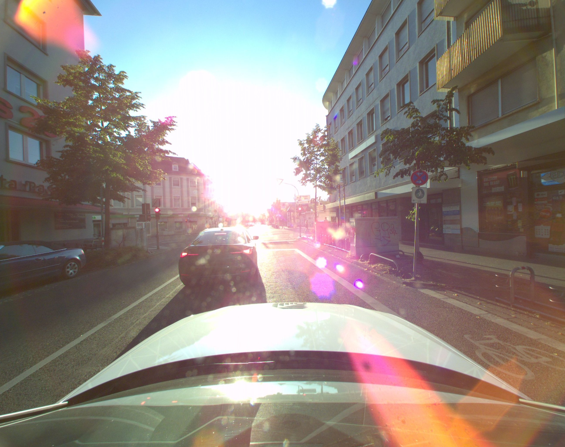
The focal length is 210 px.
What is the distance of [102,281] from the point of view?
6379mm

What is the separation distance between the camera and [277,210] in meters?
60.2

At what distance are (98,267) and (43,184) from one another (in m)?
6.44

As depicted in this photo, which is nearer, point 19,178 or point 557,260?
point 557,260

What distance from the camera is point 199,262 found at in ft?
15.2

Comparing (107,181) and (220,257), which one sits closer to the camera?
(220,257)

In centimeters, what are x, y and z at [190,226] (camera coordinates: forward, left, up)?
(4014, 1829, -83)

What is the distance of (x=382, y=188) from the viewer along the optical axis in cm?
1513

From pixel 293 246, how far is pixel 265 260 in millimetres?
5528

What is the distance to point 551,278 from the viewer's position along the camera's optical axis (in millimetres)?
4886

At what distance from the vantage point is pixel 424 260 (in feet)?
24.1

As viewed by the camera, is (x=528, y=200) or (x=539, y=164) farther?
(x=528, y=200)

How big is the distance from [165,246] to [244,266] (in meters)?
17.1

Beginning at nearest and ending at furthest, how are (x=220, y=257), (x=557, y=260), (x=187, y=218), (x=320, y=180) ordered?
(x=220, y=257), (x=557, y=260), (x=320, y=180), (x=187, y=218)

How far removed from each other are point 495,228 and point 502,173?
2.01m

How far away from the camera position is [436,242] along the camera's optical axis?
38.1 ft

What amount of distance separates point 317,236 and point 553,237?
10.7 meters

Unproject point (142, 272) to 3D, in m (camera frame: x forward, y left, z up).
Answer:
(7.39, 5.05, -1.73)

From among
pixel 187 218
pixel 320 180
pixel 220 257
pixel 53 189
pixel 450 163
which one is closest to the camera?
pixel 220 257

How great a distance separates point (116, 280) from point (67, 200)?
6.40 metres

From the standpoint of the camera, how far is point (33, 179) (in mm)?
10377

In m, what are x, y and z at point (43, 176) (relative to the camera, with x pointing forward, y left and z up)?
(10.90, 12.50, 2.35)

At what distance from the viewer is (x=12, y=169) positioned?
31.2ft
